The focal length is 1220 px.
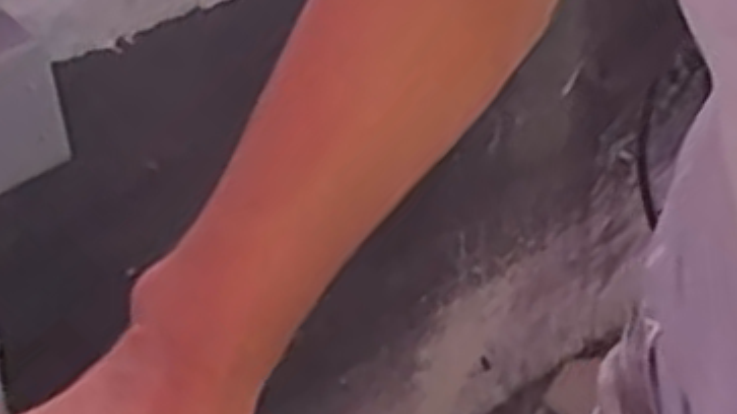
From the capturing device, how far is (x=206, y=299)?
1.334 ft

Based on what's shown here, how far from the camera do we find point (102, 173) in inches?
41.42

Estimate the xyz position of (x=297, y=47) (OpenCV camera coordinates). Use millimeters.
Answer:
(-25, -56, 427)

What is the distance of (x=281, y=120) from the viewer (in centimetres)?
41.8

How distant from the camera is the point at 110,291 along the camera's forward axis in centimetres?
112.3

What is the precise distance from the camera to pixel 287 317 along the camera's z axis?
1.364 ft

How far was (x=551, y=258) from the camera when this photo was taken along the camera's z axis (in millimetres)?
1701

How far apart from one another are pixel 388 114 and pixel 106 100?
0.648 meters

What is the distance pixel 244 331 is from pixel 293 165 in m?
0.057

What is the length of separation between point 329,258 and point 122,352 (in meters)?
0.076

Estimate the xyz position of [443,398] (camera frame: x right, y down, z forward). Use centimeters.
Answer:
(10.5, 26.9, 172.9)

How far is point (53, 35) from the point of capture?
95.9 centimetres

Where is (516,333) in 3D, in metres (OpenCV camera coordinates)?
(0.215, 0.183, 1.777)

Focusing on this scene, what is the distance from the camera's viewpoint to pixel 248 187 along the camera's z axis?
41.8 cm

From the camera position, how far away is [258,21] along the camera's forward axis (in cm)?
109.7

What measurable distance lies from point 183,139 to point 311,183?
0.718 meters
